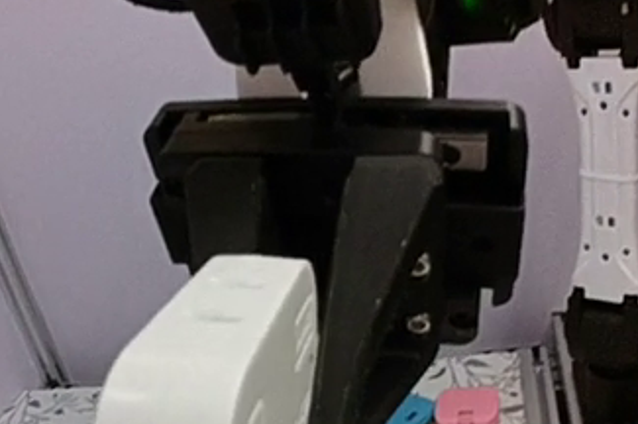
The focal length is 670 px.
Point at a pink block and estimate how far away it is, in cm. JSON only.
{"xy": [464, 409], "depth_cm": 65.2}
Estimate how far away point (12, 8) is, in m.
0.77
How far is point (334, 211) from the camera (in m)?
0.16
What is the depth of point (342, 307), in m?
0.14
